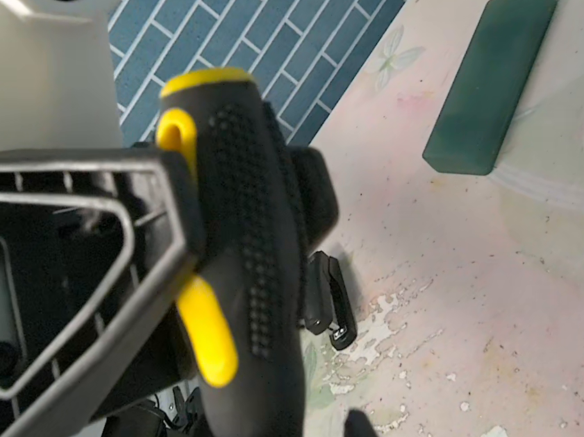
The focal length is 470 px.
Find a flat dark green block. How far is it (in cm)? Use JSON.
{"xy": [489, 76], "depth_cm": 46.8}
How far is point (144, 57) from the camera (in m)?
0.692
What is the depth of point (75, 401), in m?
0.095
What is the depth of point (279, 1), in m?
0.719
